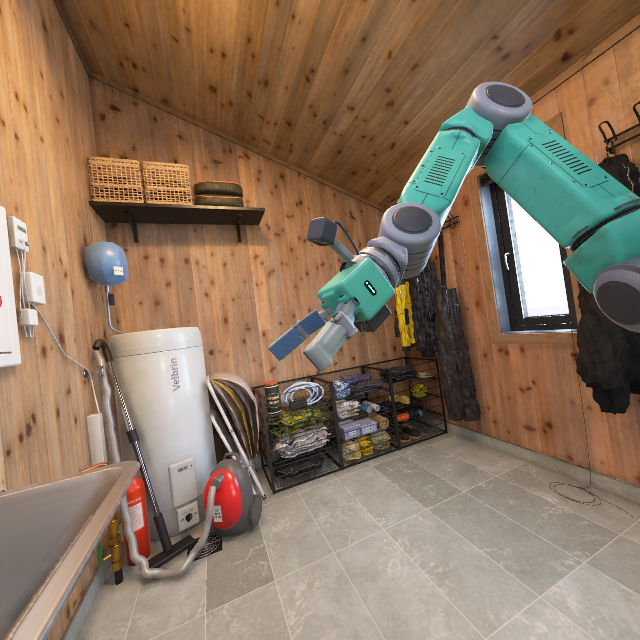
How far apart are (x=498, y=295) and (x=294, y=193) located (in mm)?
1998

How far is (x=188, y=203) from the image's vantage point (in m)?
2.07

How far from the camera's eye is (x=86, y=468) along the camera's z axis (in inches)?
52.72

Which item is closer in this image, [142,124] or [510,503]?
[510,503]

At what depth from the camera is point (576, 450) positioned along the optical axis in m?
1.68

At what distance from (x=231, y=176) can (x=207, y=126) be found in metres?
0.45

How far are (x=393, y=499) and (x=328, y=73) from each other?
2749 millimetres

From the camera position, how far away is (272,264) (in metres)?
2.58

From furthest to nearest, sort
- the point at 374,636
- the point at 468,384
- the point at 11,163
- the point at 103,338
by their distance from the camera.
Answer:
the point at 468,384 > the point at 103,338 > the point at 11,163 > the point at 374,636

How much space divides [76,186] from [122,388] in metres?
1.25

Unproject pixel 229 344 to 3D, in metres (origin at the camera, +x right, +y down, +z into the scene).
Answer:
(-0.778, 0.211, 2.390)

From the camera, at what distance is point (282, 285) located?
2.60 metres

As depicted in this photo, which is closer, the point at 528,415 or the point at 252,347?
the point at 528,415

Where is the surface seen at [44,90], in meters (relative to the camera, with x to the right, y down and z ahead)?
(-1.413, -1.177, 1.425)

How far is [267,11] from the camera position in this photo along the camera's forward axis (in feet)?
5.04

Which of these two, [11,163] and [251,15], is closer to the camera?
[11,163]

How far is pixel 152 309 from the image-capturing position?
2196 mm

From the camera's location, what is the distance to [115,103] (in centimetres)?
220.2

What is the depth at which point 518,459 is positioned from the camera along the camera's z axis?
2.00 metres

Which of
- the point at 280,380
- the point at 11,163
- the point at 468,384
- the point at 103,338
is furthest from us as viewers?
the point at 280,380

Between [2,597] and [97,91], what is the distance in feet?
10.00

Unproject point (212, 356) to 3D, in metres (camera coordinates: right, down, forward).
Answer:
(-0.903, 0.306, 2.333)

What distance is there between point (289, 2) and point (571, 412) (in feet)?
9.22
